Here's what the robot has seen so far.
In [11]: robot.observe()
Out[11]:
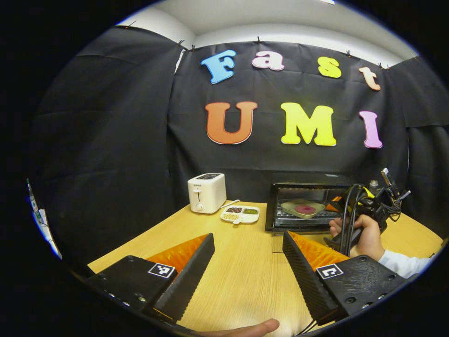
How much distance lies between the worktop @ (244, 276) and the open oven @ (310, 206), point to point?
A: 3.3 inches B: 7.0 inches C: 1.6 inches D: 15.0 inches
D

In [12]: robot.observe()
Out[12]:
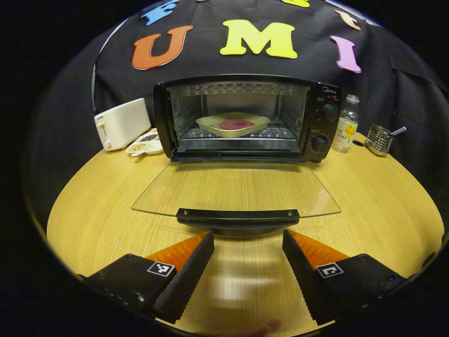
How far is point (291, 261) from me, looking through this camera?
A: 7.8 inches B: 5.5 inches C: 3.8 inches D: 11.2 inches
C

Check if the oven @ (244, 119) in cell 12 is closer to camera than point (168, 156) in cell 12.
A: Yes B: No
B

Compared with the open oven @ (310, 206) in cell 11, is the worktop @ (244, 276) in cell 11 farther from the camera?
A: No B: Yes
A

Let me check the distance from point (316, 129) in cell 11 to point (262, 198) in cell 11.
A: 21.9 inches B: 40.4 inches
A

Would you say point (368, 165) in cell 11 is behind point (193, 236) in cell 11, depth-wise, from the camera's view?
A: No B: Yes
B

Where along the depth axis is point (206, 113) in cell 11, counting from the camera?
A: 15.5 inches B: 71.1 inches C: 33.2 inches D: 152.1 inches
C

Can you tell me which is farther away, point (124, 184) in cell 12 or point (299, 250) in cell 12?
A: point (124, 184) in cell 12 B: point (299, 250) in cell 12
A

